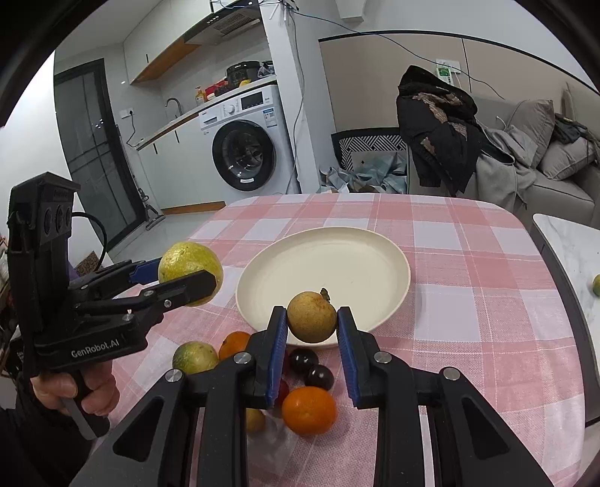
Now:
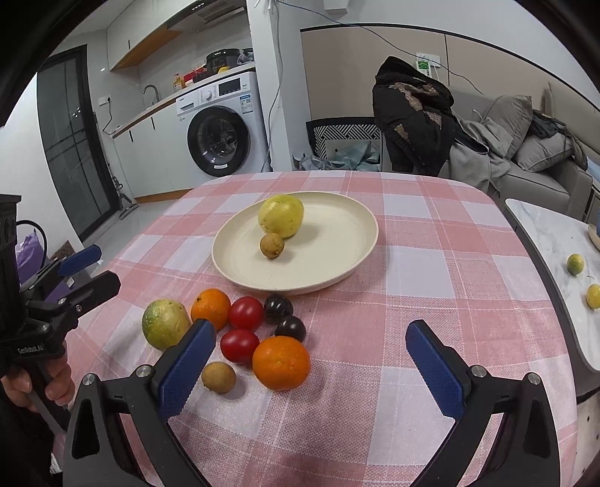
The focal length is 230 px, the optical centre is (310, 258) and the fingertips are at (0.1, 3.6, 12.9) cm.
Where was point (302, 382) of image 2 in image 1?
[327, 429]
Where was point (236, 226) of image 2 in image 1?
[262, 263]
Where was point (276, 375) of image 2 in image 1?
[303, 425]
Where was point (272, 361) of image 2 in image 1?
[301, 412]
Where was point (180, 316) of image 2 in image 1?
[210, 360]
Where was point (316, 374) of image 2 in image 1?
[341, 419]
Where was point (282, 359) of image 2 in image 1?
[310, 411]
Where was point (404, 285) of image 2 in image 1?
[432, 328]
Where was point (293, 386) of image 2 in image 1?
[319, 432]
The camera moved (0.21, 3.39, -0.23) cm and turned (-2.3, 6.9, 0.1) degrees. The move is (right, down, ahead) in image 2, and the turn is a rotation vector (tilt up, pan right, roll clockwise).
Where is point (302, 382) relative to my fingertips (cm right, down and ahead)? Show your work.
Same point in image 1: (327, 429)
Lens distortion: too large to triangulate
Depth ≈ 13.8 cm
Right of the camera ≈ -0.6 cm
Down from the camera ≈ 8.3 cm
Offset = (right, down, depth) − fingertips = (-0.6, 8.3, 13.8) − (0.1, 3.6, 12.9) = (-0.7, 4.7, 0.9) cm
Is that point where the fingertips would close? no
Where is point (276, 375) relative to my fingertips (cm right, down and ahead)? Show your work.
Same point in image 1: (303, 425)
Lens distortion: too large to triangulate
Depth ≈ 13.2 cm
Right of the camera ≈ -2.2 cm
Down from the camera ≈ 7.5 cm
Offset = (right, down, depth) − fingertips = (-2.2, 7.5, 13.2) − (0.1, 3.6, 12.9) = (-2.3, 3.9, 0.3) cm
Is that point where the fingertips would close? no
